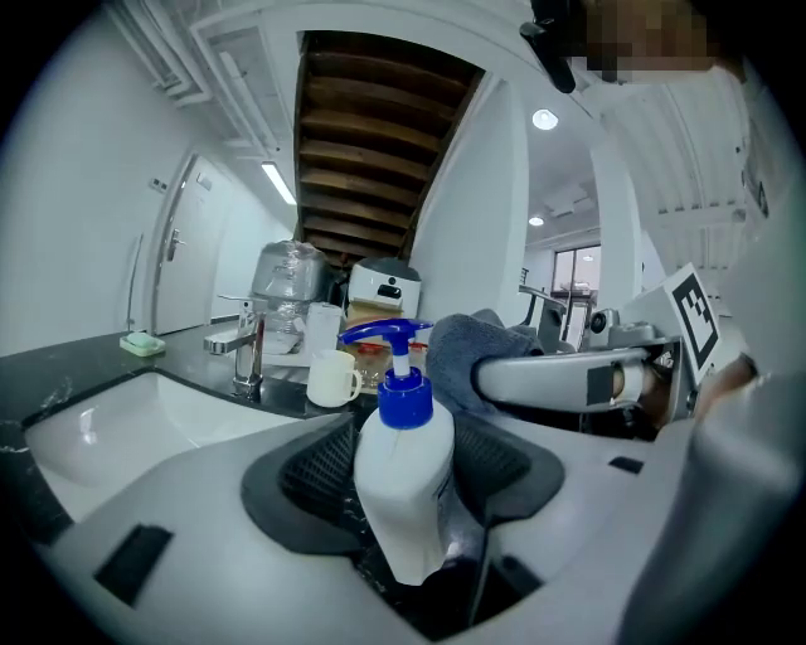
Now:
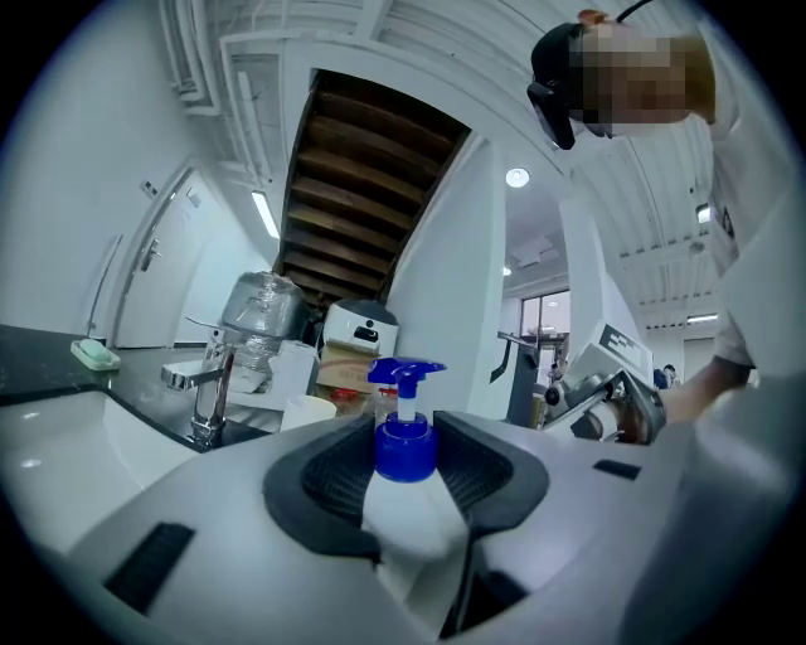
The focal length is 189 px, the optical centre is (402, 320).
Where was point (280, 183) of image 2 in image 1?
[288, 150]
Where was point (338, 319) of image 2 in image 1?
[361, 278]
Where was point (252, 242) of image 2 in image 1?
[270, 212]
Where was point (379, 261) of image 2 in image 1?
[399, 216]
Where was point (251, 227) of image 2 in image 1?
[266, 198]
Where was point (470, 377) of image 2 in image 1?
hidden
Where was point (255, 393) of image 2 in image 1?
[289, 354]
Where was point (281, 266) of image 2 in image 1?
[302, 232]
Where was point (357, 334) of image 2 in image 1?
[380, 292]
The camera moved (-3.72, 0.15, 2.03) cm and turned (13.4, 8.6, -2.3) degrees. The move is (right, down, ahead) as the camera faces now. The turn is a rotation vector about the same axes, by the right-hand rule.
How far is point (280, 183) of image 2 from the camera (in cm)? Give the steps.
In image 1: (288, 150)
Lens distortion: too large to triangulate
Depth ≈ 200.7 cm
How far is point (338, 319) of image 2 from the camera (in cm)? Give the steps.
In image 1: (361, 278)
Lens distortion: small
Corrected for the turn = (361, 278) rotated by (-13.4, -8.6, 2.3) degrees = (332, 320)
Parallax in x = 332 − 338 = -6 px, too small to triangulate
Depth ≈ 123.7 cm
